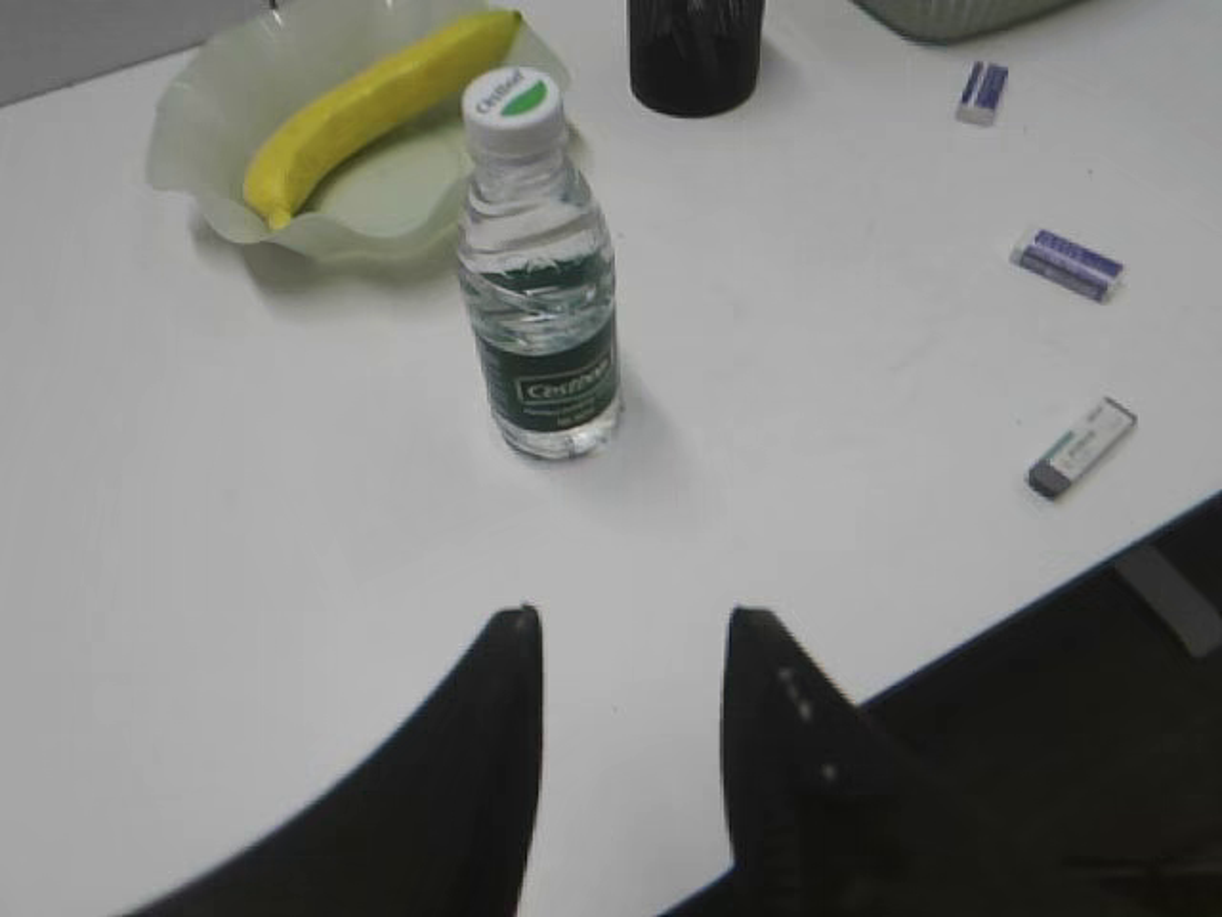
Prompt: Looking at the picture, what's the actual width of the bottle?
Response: around 5.3 cm

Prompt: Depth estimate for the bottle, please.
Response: around 31.2 cm

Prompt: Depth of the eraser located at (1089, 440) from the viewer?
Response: around 39.7 cm

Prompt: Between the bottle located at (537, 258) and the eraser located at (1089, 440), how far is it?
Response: around 24.8 cm

